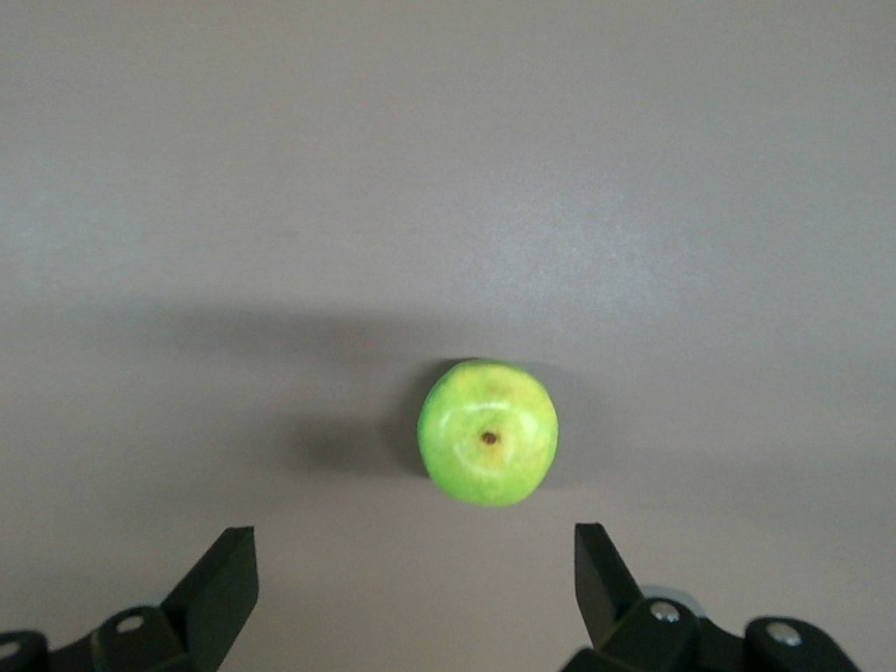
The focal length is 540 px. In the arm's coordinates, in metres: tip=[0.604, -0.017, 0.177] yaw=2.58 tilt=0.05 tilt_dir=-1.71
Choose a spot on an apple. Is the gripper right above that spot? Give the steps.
Apple: at (486, 426)
Where the gripper would land: (433, 437)
Error right in the image ≈ 0.028 m
Error up in the image ≈ 0.006 m
Image right, in the arm's axes = (cos(yaw), sin(yaw)) = (cos(2.58), sin(2.58)) = (-0.846, 0.533)
Image up, in the arm's axes = (-sin(yaw), cos(yaw)) = (-0.533, -0.846)
Move = error right · image right + error up · image up = 0.028 · (-0.846, 0.533) + 0.006 · (-0.533, -0.846) = (-0.027, 0.010) m
Target = tip + move = (0.604, -0.017) + (-0.027, 0.010) = (0.577, -0.007) m
Distance to move = √((-0.027)² + 0.010²) = 0.029 m
Lined up (within 0.02 m)? 0.029 ≥ 0.02, so no
